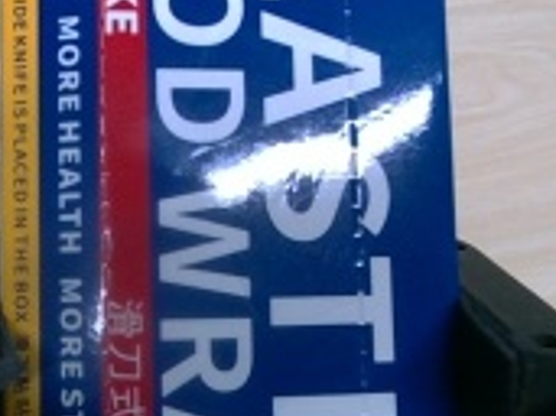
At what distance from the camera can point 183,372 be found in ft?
0.264

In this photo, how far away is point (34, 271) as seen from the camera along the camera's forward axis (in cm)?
7.8

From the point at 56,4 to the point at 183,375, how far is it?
4.7 cm

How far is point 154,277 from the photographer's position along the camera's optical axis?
0.081 metres

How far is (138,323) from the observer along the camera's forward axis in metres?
0.080

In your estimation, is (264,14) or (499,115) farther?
(499,115)

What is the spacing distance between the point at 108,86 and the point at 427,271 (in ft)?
0.145

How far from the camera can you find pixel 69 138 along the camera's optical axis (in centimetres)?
8.1

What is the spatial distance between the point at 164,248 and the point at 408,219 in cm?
3.0

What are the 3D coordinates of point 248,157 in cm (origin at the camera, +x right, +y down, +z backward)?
(-0.4, -0.6, -8.6)

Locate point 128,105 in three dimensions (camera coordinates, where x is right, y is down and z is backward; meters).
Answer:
(-0.018, -0.012, -0.083)

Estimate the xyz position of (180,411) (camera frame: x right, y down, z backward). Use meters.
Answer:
(-0.011, 0.023, -0.080)

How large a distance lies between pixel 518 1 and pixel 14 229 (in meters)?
0.437

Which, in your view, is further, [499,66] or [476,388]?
[499,66]

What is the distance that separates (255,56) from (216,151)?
1.3 centimetres

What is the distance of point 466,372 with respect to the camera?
0.287 ft

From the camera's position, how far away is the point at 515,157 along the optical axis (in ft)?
1.523

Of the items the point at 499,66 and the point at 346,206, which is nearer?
the point at 346,206

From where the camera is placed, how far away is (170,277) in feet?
0.267

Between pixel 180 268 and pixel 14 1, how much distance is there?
1.48 inches

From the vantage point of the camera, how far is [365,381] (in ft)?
0.282
